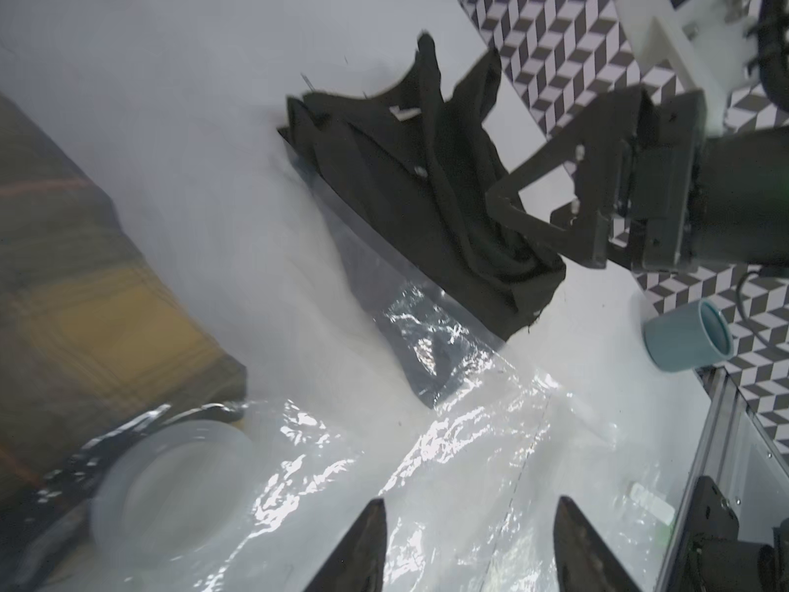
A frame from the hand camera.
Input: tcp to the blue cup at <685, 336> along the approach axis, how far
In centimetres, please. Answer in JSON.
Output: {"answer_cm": 28}
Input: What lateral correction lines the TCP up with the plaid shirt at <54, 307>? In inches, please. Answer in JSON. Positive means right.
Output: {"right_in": -6}
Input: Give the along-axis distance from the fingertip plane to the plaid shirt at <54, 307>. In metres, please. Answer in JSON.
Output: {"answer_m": 0.05}
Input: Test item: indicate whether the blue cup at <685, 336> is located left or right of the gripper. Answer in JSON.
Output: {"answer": "right"}
